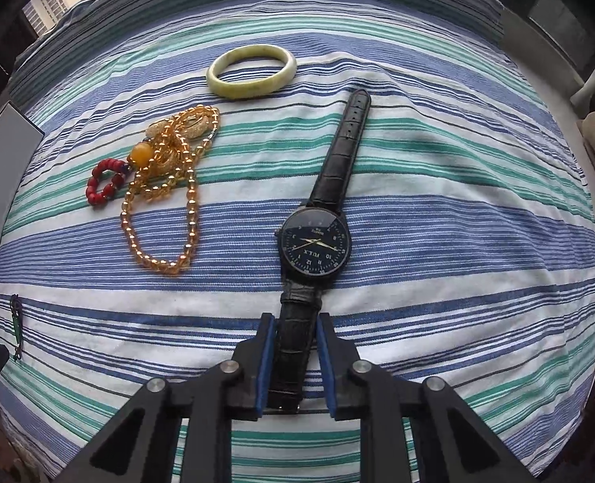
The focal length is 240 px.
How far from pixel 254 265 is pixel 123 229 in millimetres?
92

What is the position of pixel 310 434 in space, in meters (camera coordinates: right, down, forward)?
(0.008, 0.106, 0.104)

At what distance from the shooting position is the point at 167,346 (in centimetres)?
11.7

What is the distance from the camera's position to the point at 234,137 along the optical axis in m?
0.153

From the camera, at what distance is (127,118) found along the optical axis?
0.543 ft

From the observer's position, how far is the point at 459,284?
0.408 feet

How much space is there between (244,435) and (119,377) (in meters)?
0.090

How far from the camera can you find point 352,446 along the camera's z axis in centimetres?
10.0

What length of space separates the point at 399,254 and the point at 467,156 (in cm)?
10.8

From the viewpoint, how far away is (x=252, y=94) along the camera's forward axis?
0.518ft

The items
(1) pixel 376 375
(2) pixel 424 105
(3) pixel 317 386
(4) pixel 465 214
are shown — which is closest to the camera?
(1) pixel 376 375

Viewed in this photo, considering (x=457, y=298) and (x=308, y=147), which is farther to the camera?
(x=308, y=147)

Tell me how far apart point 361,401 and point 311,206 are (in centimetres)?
9.3

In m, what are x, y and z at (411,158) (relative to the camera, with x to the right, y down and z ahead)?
(0.077, -0.057, 0.146)

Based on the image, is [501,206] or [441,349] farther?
[501,206]

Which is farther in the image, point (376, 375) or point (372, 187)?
point (372, 187)

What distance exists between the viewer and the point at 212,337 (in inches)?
4.68

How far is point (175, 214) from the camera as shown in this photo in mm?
138

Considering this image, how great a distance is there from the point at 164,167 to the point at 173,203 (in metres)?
0.027

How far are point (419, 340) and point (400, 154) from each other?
0.387 ft

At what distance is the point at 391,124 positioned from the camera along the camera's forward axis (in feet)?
0.504

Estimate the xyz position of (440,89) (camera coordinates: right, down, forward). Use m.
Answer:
(0.135, -0.146, 0.169)

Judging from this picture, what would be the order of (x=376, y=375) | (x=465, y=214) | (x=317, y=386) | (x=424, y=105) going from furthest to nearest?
1. (x=424, y=105)
2. (x=465, y=214)
3. (x=317, y=386)
4. (x=376, y=375)
